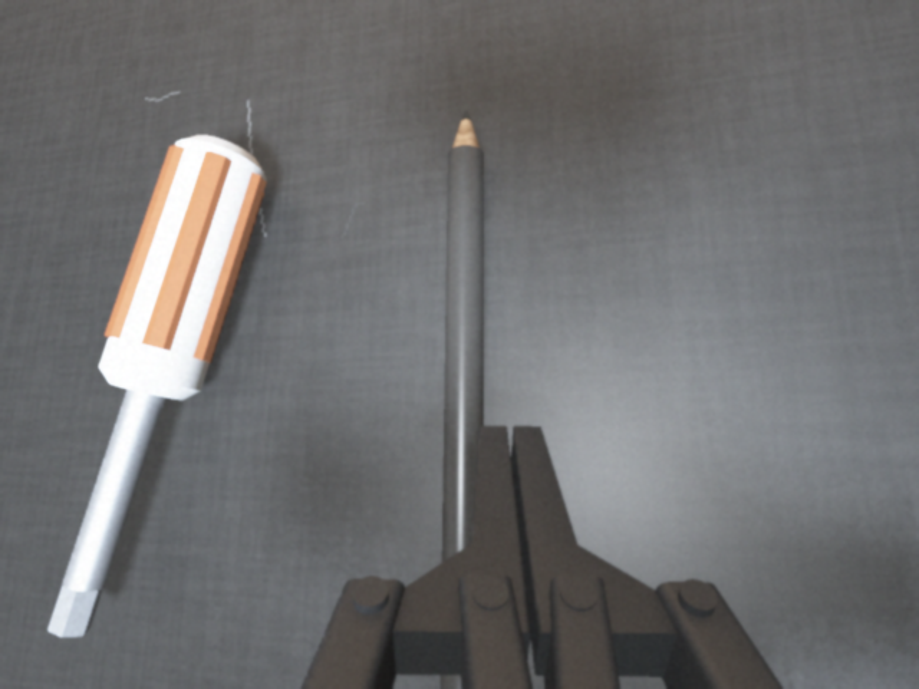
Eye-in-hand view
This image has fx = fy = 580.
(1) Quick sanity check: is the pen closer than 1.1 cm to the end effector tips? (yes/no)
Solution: no
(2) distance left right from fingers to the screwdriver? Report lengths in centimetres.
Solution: left by 7.4
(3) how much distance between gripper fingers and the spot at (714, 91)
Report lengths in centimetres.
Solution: 9.0
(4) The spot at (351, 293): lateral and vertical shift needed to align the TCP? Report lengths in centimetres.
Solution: left by 3.6, up by 1.2
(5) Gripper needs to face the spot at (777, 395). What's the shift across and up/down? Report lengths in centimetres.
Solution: right by 5.2, up by 0.7
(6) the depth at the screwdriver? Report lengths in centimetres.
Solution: 12.7
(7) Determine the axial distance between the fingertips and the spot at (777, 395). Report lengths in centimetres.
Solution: 0.6
